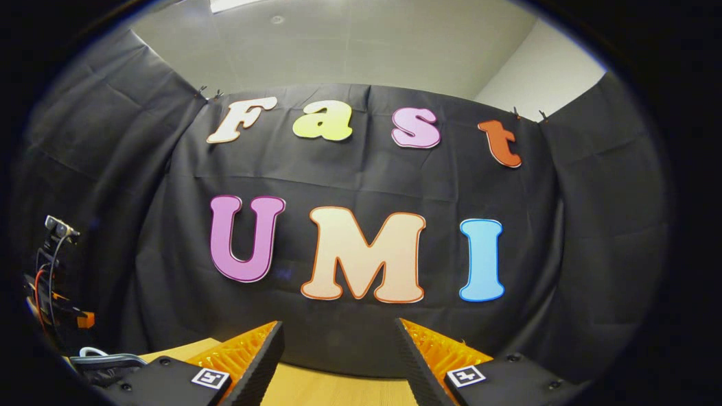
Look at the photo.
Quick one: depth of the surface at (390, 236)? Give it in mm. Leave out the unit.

678

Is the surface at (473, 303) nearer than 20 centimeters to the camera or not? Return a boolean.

False

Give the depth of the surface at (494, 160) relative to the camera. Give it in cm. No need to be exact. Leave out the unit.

80

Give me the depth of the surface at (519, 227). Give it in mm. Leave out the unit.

684

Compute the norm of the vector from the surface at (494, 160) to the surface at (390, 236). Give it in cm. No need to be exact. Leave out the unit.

59

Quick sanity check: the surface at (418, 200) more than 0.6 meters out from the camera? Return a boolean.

True

